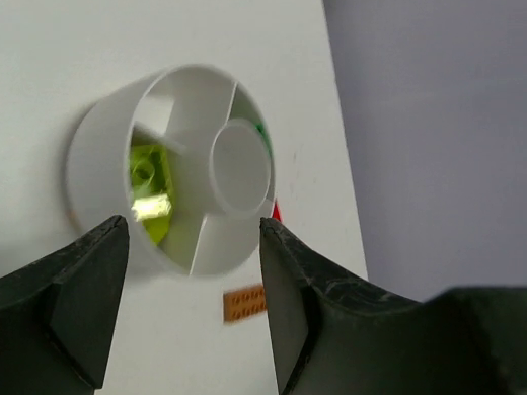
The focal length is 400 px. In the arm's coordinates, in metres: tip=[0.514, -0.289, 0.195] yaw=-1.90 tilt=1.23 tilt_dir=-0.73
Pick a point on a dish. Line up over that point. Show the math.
Dish: pixel (98, 167)
Where the gripper would land: (10, 234)
Offset right in the picture ≈ 0.023 m
Offset up in the picture ≈ 0.040 m
Picture right, in the arm's axes = (cos(yaw), sin(yaw)) = (cos(-1.90), sin(-1.90)) = (-0.323, -0.946)
Picture up, in the arm's axes = (-sin(yaw), cos(yaw)) = (0.946, -0.323)
Move = offset right * picture right + offset up * picture up = 0.023 * (-0.323, -0.946) + 0.040 * (0.946, -0.323) = (0.030, -0.035) m
Target = tip + move = (0.514, -0.289) + (0.030, -0.035) = (0.544, -0.324) m
Length of the move = sqrt(0.030^2 + (-0.035)^2) = 0.046 m
Lined up already (within 0.02 m)? 0.046 >= 0.02, so no
